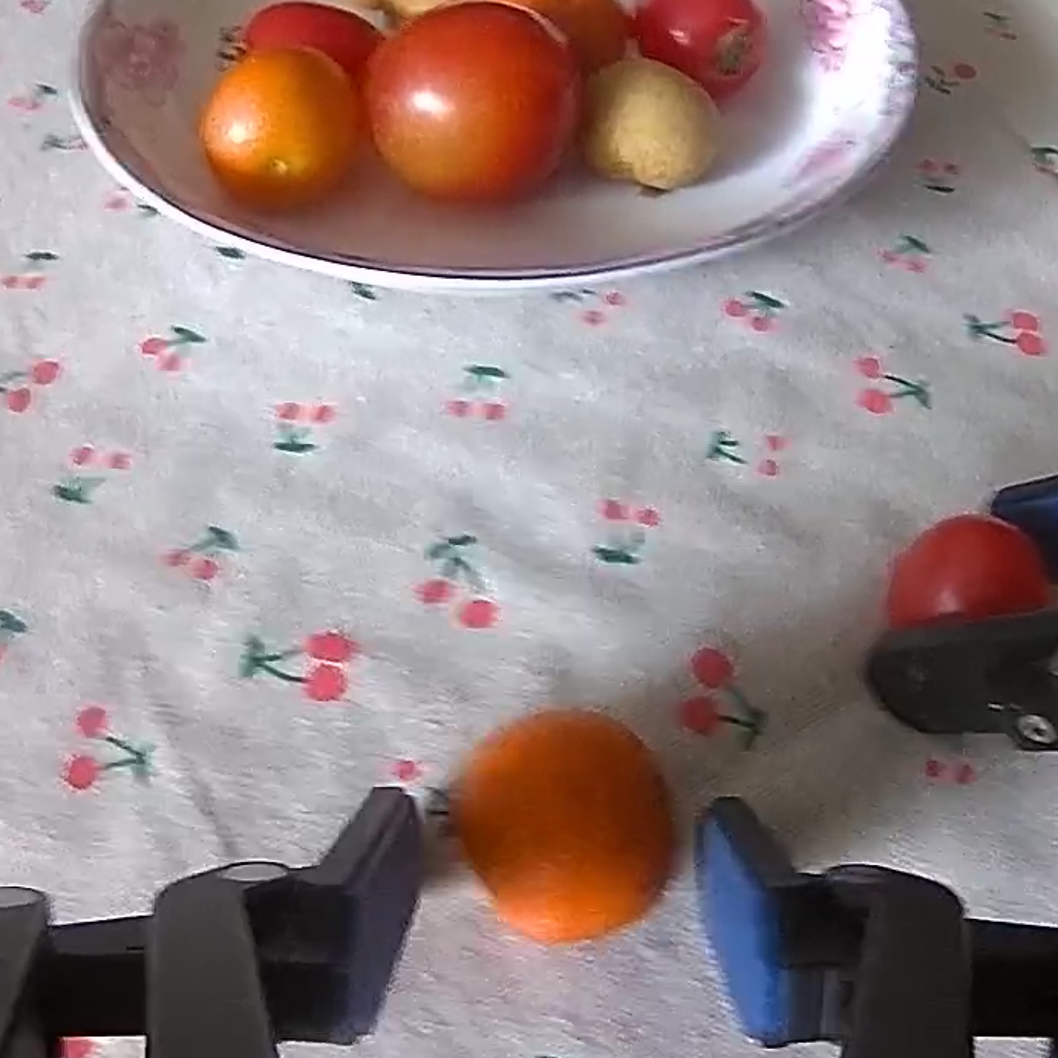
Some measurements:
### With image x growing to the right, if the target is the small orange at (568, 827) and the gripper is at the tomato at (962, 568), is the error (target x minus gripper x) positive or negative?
negative

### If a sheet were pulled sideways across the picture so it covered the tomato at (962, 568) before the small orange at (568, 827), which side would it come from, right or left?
right

